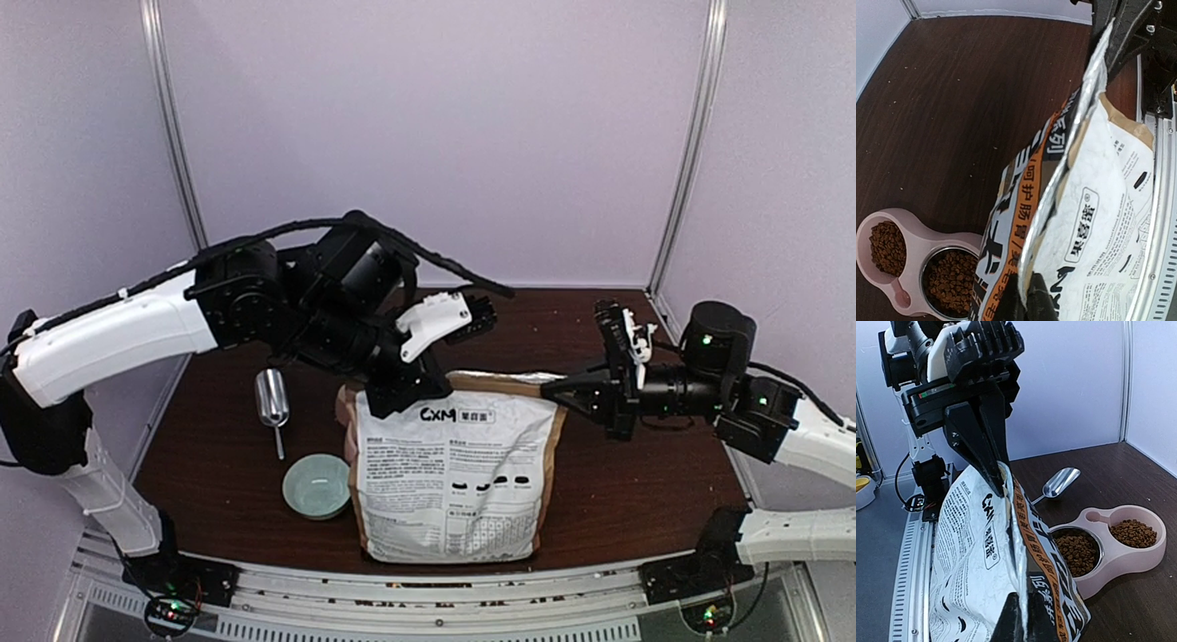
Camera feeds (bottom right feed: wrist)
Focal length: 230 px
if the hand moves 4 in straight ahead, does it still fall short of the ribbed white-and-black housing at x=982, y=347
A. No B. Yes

A

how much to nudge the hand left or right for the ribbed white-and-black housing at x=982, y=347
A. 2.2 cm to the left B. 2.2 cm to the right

A

